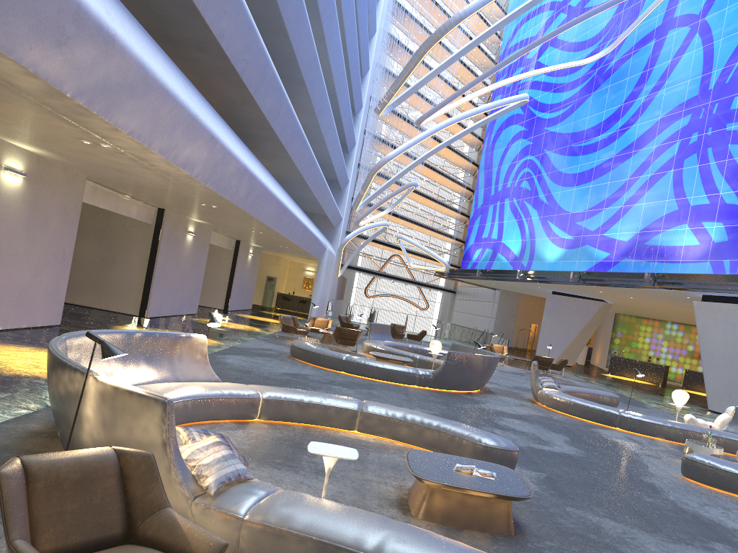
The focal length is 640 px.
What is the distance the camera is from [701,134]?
25.5 m

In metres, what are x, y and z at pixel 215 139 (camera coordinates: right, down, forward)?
(-2.75, -2.86, 11.47)

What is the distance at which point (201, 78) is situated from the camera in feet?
55.0

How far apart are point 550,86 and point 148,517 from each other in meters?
38.6

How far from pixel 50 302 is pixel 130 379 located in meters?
7.73

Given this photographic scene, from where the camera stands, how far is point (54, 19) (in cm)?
605

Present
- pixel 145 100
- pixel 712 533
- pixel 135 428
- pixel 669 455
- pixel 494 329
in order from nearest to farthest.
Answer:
pixel 135 428
pixel 712 533
pixel 145 100
pixel 669 455
pixel 494 329

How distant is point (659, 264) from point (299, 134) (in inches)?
628

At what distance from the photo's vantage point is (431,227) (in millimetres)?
58339

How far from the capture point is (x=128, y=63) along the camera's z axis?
7.57 metres

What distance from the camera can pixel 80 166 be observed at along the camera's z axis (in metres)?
13.1

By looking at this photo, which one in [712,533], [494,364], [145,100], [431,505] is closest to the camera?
[431,505]

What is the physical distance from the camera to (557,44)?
124ft

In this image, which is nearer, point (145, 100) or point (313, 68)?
point (145, 100)

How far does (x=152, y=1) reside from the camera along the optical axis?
12.3 metres

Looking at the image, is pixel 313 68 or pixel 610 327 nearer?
pixel 313 68

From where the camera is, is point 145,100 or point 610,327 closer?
point 145,100

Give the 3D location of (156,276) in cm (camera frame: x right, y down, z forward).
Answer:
(-663, -69, 1990)

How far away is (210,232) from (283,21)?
34.0ft

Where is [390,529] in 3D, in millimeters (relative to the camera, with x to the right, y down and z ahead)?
(137, 1494, 4122)

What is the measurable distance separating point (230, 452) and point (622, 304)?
1390 inches

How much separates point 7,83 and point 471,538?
6631 millimetres

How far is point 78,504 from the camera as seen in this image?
11.0 feet
